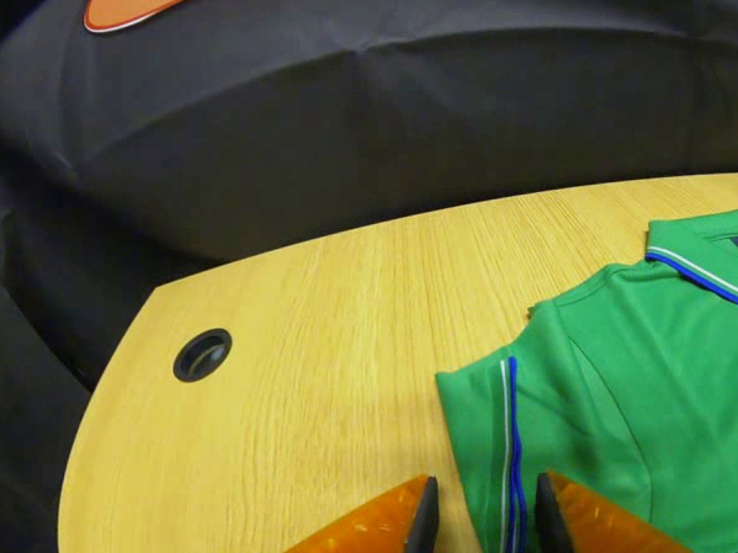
Question: How far from the camera would you say the table seen at column 288, row 367 is (metres)? Number only.
Answer: 0.221

Question: How far from the table seen at column 288, row 367 is pixel column 632, row 270 (metres)? Number only.
Answer: 0.211

Question: closer one? pixel column 605, row 143 / pixel column 455, row 450
Answer: pixel column 455, row 450

Question: Camera-to-pixel column 632, row 270 range (metres)? Number only.
Answer: 0.190

Question: Camera-to-pixel column 722, row 195 range (metres)? Number only.
Answer: 0.246

Question: Depth estimate for pixel column 638, row 281, please. Report lengths in metres. Number only.
Answer: 0.185

